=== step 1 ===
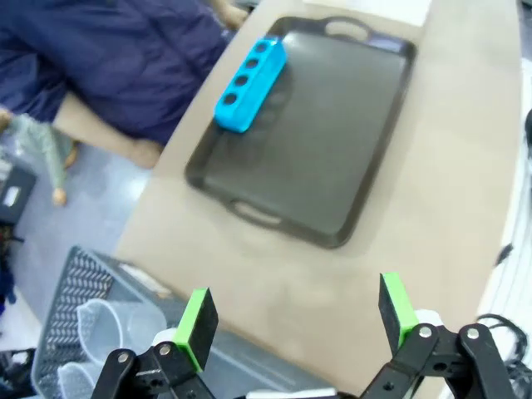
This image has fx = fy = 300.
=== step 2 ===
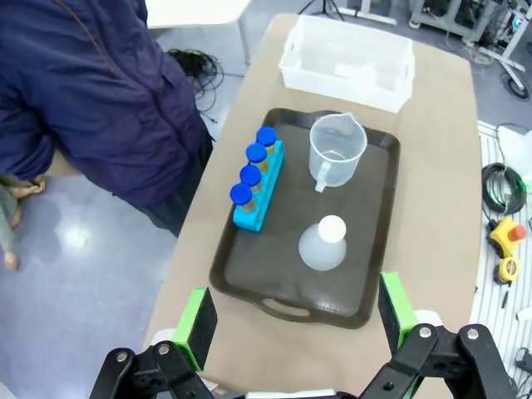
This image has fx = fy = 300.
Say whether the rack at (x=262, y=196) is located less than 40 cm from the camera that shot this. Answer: No.
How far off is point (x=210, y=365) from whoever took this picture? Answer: 48.3 cm.
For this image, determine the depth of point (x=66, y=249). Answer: 155.8 cm.
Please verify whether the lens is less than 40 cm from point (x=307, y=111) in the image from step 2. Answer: No.
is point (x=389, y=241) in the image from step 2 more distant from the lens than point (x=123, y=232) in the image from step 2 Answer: No.
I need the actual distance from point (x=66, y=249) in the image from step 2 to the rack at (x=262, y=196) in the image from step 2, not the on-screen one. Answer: 163.8 cm.
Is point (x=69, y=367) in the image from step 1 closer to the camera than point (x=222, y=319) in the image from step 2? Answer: Yes.
